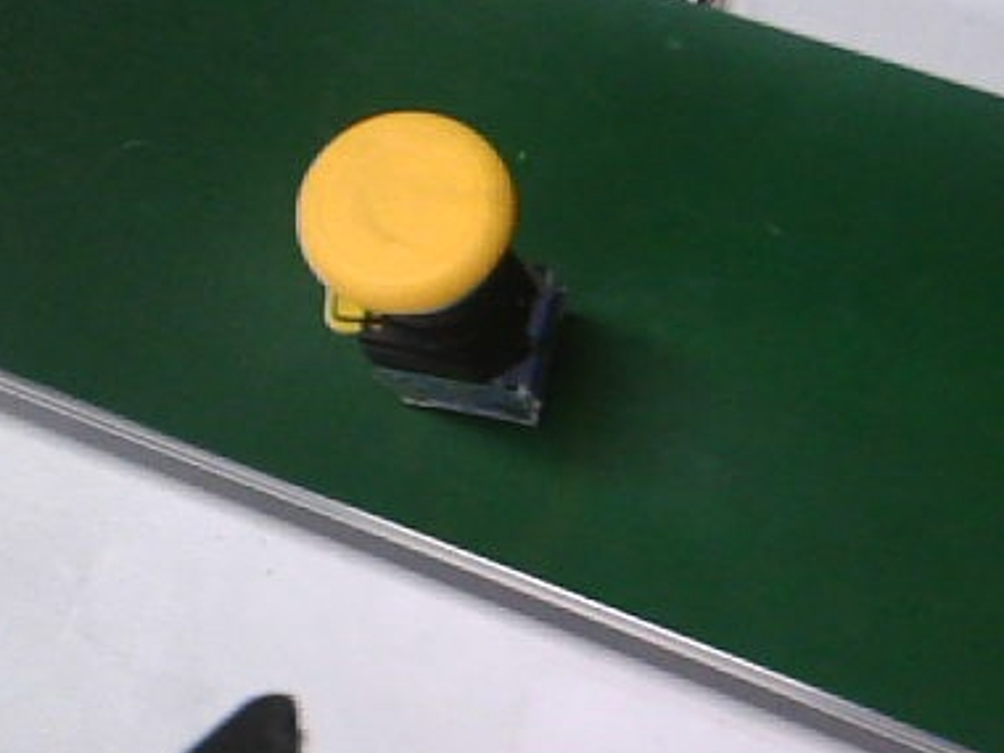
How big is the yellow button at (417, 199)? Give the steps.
Real size ≈ 3.6 cm
Opposite edges: (328, 289), (480, 137)
Size in pixels = √((480 - 328)² + (289 - 137)²) = 215 px
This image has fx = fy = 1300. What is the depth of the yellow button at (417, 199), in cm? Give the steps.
Depth = focal length · real size / size in pixels = 1300 · 3.6 / 215 = 21.8 cm
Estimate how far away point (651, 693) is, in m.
0.34
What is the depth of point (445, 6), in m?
0.32
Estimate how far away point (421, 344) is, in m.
0.24
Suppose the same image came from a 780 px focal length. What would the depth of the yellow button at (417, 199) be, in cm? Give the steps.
Depth = focal length · real size / size in pixels = 780 · 3.6 / 215 = 13.1 cm
